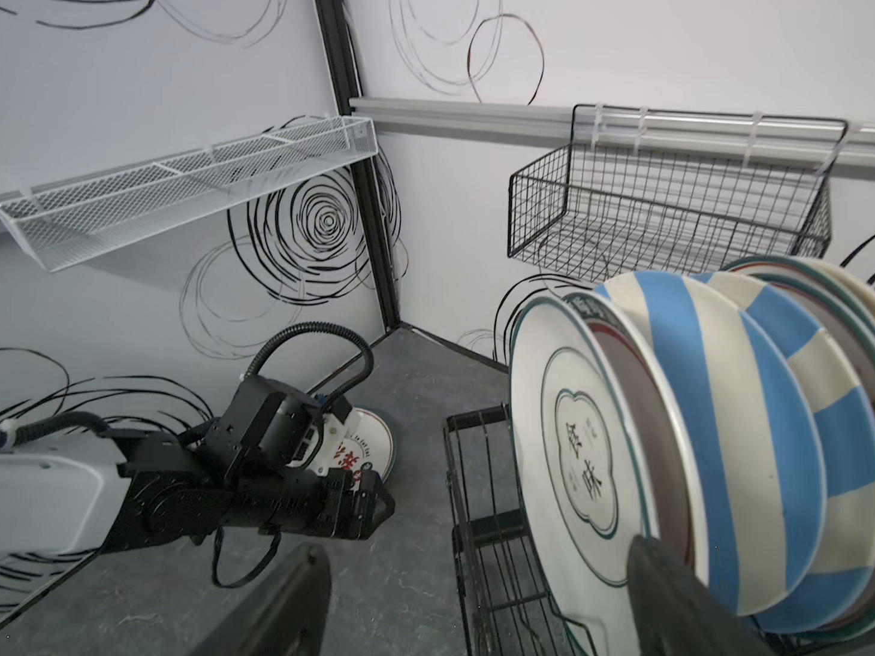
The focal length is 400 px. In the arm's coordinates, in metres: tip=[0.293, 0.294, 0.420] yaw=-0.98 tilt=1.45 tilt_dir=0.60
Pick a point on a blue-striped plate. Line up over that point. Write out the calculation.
Blue-striped plate: pixel (751, 426)
Going straight down, the gripper lands: below the image
Offset right in the image ≈ 0.129 m
Offset up in the image ≈ 0.092 m
Image right, in the arm's axes = (cos(yaw), sin(yaw)) = (cos(-0.98), sin(-0.98)) = (0.557, -0.830)
Image up, in the arm's axes = (-sin(yaw), cos(yaw)) = (0.830, 0.557)
Move = offset right × image right + offset up × image up = 0.129 × (0.557, -0.830) + 0.092 × (0.830, 0.557) = (0.148, -0.056) m
Target = tip + move = (0.293, 0.294) + (0.148, -0.056) = (0.441, 0.238) m
Distance to move = √(0.148² + (-0.056)²) = 0.158 m
Lined up before moving (within 0.02 m)? 0.158 ≥ 0.02, so no
